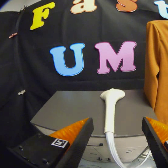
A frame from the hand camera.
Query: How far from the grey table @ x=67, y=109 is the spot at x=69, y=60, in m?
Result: about 0.54 m
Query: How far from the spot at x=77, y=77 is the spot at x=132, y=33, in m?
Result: about 0.66 m
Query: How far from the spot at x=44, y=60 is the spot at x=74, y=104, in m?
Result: about 0.64 m
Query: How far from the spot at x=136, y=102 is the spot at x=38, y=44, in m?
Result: about 0.97 m
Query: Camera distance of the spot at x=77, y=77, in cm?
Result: about 93 cm
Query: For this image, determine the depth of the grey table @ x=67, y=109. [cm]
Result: about 47 cm
